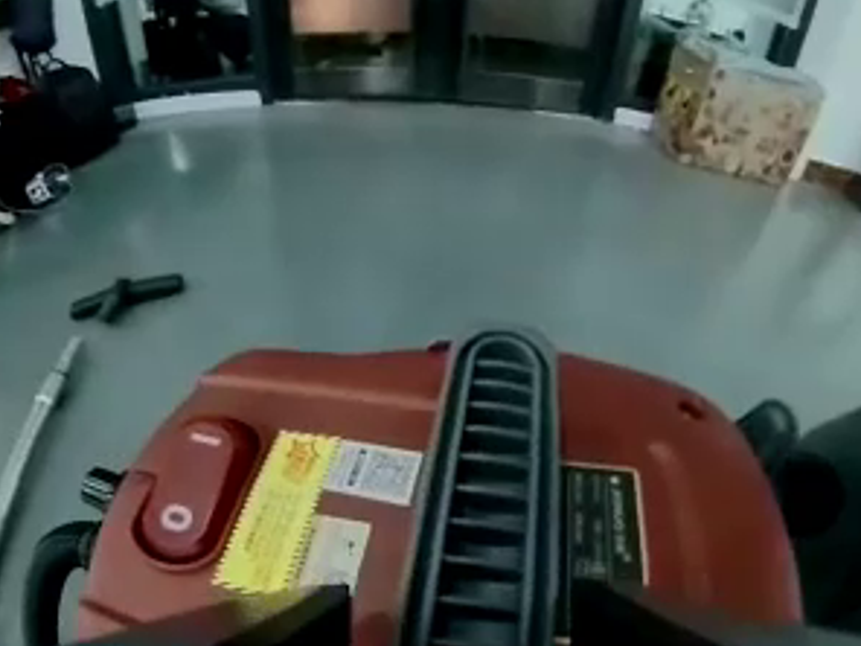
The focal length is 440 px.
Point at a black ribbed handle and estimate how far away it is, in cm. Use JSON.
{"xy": [466, 522], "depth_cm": 9.2}
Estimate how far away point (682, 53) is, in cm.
154.8
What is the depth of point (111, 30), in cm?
154.8
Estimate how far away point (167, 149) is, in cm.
147.7
